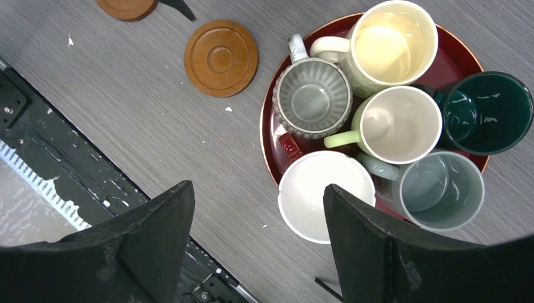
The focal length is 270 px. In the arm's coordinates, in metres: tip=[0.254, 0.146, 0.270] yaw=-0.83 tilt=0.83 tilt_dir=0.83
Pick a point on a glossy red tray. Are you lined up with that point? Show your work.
Glossy red tray: pixel (456, 64)
Where the gripper would land if it went straight down: (278, 159)
Offset right in the image ≈ 0.239 m
Offset up in the image ≈ 0.128 m
Image right, in the arm's axes = (cos(yaw), sin(yaw)) = (cos(-0.83), sin(-0.83)) = (0.675, -0.738)
Image up, in the arm's axes = (-sin(yaw), cos(yaw)) = (0.738, 0.675)
Move = offset right × image right + offset up × image up = 0.239 × (0.675, -0.738) + 0.128 × (0.738, 0.675) = (0.256, -0.090) m
New position = tip + move = (0.254, 0.146) + (0.256, -0.090) = (0.510, 0.056) m
Distance to move = √(0.256² + (-0.090)²) = 0.271 m
Lined up (within 0.02 m)? 0.271 ≥ 0.02, so no
